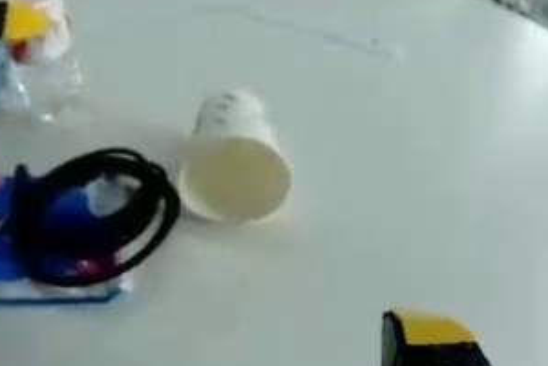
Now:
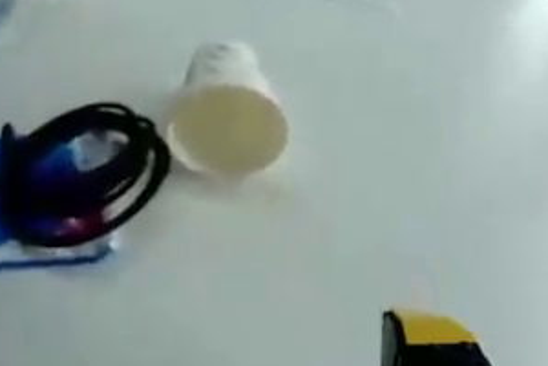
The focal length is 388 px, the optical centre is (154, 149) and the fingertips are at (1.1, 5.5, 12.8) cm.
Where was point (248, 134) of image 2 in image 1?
[254, 184]
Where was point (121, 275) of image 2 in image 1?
[133, 313]
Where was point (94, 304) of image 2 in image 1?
[106, 341]
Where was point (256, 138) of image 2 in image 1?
[261, 188]
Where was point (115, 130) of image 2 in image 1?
[128, 175]
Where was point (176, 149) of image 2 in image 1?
[186, 196]
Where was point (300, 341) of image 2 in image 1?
out of view
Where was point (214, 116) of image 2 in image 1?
[222, 166]
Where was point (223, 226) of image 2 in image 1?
[230, 269]
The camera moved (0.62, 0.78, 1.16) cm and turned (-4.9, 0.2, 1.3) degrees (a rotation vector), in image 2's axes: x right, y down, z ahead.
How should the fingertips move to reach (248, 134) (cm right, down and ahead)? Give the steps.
Match in image 1: (254, 184)
Lens distortion: too large to triangulate
Depth by eye ≈ 22.0 cm
Right of the camera = (x - centre x) * depth / focal length = (248 - 154) * 22.0 / 388 = 5.3 cm
Down from the camera = (y - centre y) * depth / focal length = (134 - 149) * 22.0 / 388 = -0.9 cm
From the fingertips = (right, down, depth) - fingertips = (5.3, -0.9, 22.0) - (1.1, 5.5, 12.8) = (4.2, -6.4, 9.2) cm
Between the fingers? no
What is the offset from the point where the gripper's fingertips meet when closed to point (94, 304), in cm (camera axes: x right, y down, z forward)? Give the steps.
Match in image 1: (106, 341)
Lens distortion: large, but it mostly cancels out here
Without the rotation = (106, 341) rotated by (4.9, -0.2, -1.3) degrees = (110, 302)
Disparity in x = 110 - 94 = 16 px
Pixels from centre = 110 - 154 = -44 px
Depth = (focal length * move right - pixels from centre * move ahead) / disparity = (388 * 0.62 - (-44) * 1.16) / 16 = (240.56 - (-51.04)) / 16 = 291.6 / 16 = 18.2 cm
Right of the camera ≈ -3.1 cm
Down from the camera ≈ 7.8 cm
From the fingertips = (right, down, depth) - fingertips = (-3.1, 7.8, 18.2) - (1.1, 5.5, 12.8) = (-4.2, 2.3, 5.4) cm
Between the fingers? no
